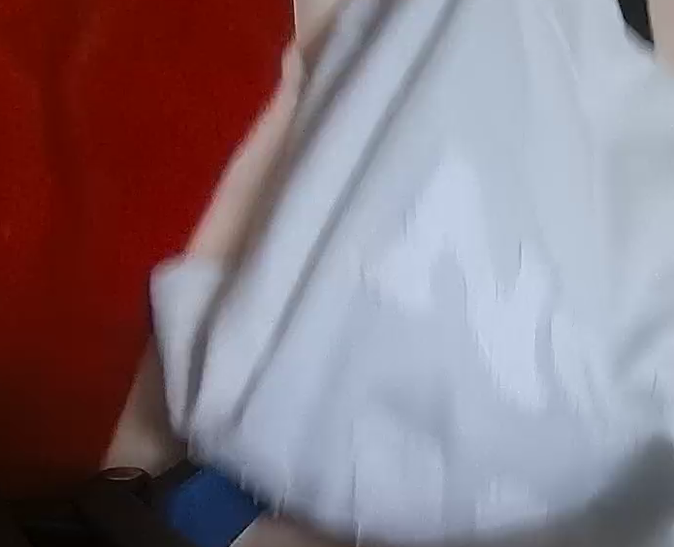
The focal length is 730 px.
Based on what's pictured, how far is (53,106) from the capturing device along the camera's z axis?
145 millimetres

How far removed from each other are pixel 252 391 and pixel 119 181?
5.6cm

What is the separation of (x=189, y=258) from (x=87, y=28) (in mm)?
61

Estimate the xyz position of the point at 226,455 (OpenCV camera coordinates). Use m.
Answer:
(-0.019, 0.030, 0.119)

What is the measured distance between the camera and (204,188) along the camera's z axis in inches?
6.26

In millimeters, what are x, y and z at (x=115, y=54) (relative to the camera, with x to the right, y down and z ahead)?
(-53, -50, 159)

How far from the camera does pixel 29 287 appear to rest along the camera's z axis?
13.0 cm

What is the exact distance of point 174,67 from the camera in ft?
0.545

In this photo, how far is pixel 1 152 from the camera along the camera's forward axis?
0.135 m

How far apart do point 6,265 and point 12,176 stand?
0.018 m

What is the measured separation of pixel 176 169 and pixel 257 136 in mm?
25

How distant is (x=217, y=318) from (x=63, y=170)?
0.047 meters

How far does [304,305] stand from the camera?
0.128 meters

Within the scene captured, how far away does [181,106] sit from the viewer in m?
0.163

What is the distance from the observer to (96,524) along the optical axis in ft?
0.284

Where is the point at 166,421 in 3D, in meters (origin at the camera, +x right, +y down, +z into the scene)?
(-0.035, 0.029, 0.142)

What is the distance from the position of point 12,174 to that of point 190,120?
0.045 metres

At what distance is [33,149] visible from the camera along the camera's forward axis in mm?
139
